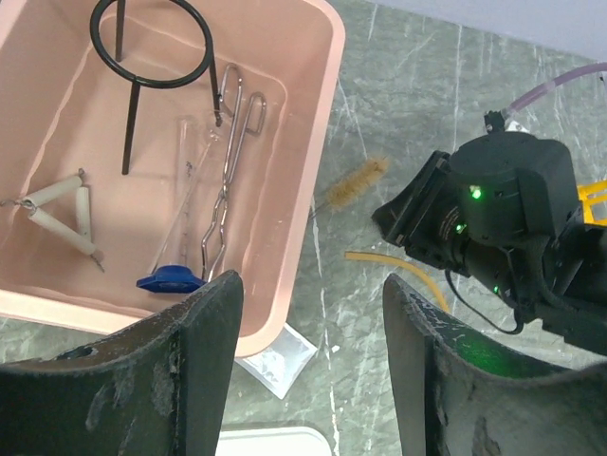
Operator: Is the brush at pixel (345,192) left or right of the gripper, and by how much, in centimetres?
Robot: 2.3 centimetres to the right.
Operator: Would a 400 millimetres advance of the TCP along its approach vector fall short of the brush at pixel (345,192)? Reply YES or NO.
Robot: NO.
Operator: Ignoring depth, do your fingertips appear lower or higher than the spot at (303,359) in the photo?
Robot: Higher.
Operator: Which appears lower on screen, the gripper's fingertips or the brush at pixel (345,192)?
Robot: The gripper's fingertips.
